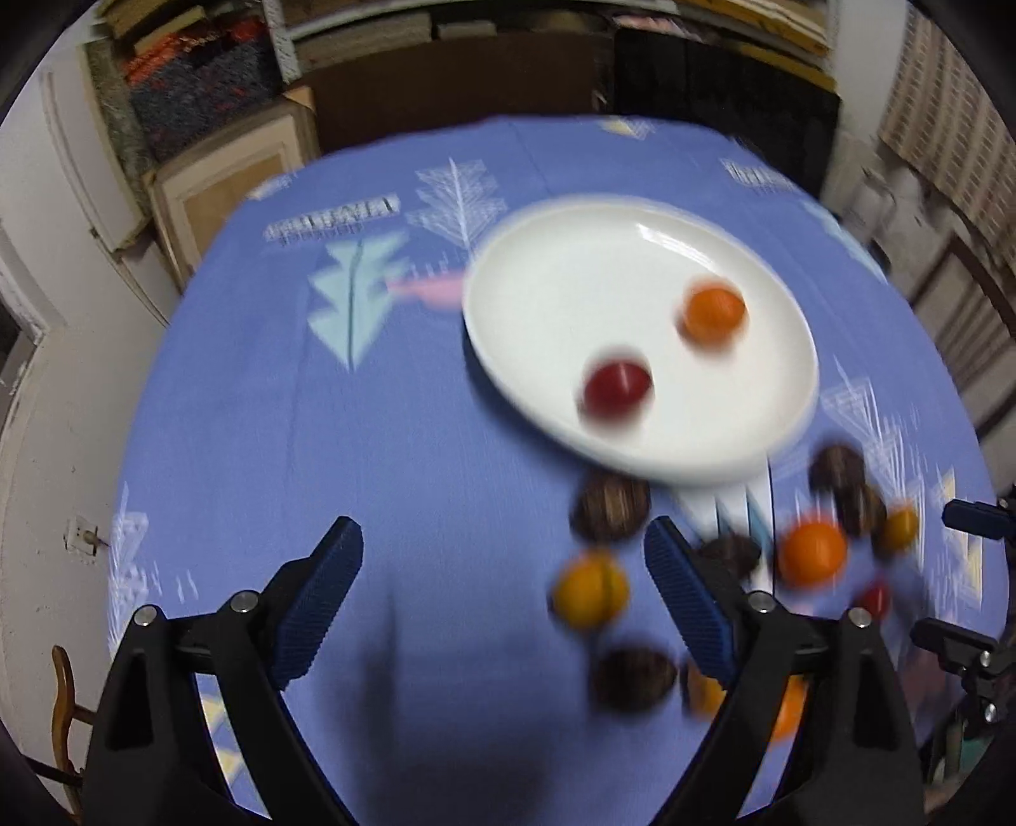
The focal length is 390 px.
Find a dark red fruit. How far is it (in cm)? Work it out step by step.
Location: (618, 388)
Edges: (589, 374), (641, 407)
Size in the image = √((641 − 589)² + (407 − 374)²) = 62 px
True size ≈ 3.3 cm
Distance from the camera = focal length × true size ÷ size in the image = 390 × 3.3 ÷ 62 = 20.8 cm
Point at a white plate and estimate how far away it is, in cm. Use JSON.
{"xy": [540, 305], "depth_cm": 27.0}
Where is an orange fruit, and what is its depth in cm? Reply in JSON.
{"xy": [713, 312], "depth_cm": 22.2}
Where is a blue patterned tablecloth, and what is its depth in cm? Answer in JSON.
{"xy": [267, 413], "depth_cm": 24.5}
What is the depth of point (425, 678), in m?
0.16
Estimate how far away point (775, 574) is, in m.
0.17
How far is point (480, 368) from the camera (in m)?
0.25
